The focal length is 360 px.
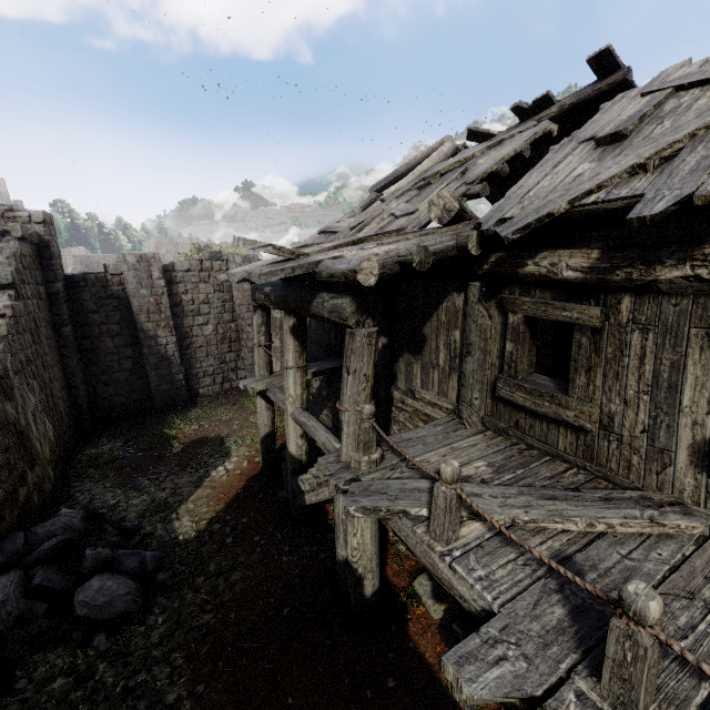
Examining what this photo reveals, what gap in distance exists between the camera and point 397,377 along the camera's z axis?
24.5ft

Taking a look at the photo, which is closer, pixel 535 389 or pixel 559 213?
pixel 559 213

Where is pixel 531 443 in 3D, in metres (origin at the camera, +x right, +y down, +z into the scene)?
(2.44, 1.21, 4.89)

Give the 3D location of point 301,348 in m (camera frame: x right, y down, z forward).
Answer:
(-0.99, -0.11, 6.54)

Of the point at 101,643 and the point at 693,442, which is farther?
the point at 101,643

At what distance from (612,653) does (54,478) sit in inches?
477

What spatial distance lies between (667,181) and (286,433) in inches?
252

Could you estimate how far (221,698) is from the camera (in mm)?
4406

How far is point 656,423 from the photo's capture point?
367 centimetres

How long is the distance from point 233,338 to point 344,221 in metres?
8.60

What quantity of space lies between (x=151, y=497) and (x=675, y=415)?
399 inches

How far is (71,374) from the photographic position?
39.9 feet

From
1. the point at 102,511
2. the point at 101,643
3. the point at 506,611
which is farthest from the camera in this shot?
the point at 102,511

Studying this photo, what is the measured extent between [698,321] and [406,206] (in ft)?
18.0

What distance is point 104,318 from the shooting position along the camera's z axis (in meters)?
13.5

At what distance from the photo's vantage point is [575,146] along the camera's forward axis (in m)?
5.12

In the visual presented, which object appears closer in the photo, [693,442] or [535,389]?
[693,442]

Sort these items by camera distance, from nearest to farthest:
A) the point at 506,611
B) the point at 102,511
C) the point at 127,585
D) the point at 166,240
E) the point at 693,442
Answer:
the point at 506,611 → the point at 693,442 → the point at 127,585 → the point at 102,511 → the point at 166,240

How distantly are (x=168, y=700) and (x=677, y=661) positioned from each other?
5420mm

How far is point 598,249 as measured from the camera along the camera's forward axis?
395 centimetres

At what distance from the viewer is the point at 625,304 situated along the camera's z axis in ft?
12.5

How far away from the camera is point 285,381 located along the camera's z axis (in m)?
6.72

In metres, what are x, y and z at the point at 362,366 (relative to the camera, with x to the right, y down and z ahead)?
(0.09, 0.15, 4.56)
